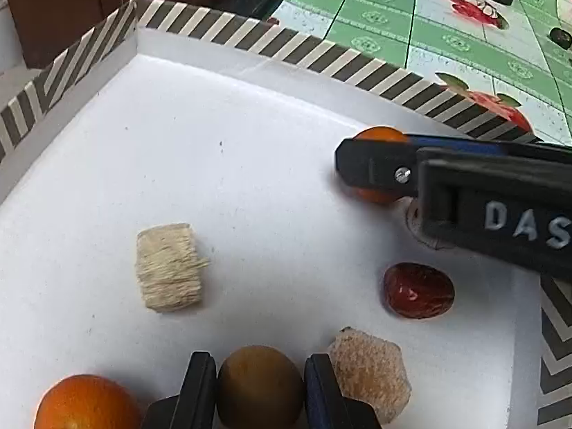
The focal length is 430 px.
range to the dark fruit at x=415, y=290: 14 centimeters
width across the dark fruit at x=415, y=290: 2 centimeters
